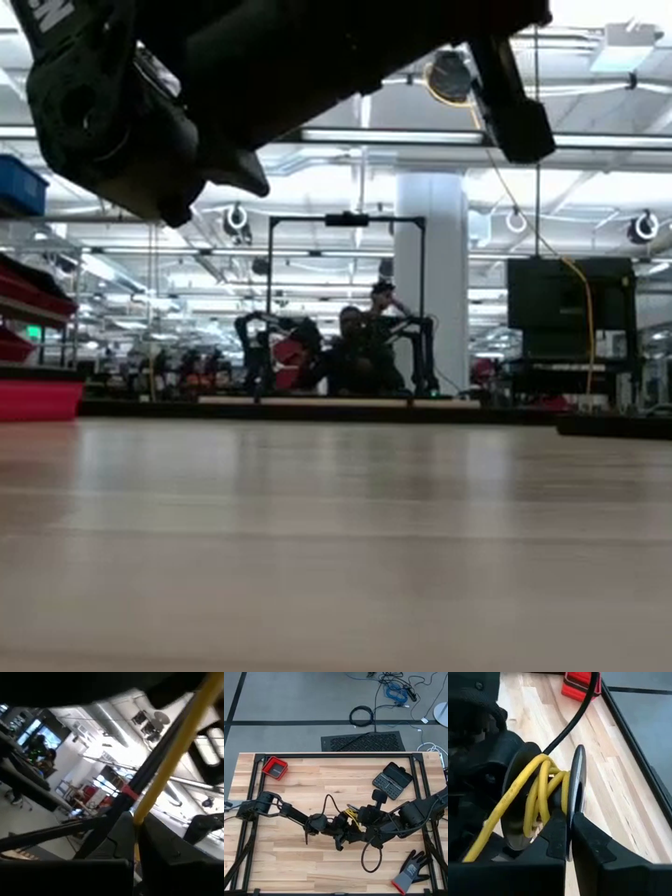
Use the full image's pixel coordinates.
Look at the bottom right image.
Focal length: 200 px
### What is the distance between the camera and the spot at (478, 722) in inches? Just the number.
7.0

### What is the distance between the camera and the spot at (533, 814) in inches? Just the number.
4.6

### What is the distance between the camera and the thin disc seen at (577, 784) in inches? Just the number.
4.2

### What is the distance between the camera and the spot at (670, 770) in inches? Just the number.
74.6

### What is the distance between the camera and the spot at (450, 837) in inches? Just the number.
5.1

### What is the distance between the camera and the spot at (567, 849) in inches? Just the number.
3.6

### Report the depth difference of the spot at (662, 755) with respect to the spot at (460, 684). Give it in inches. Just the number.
70.3

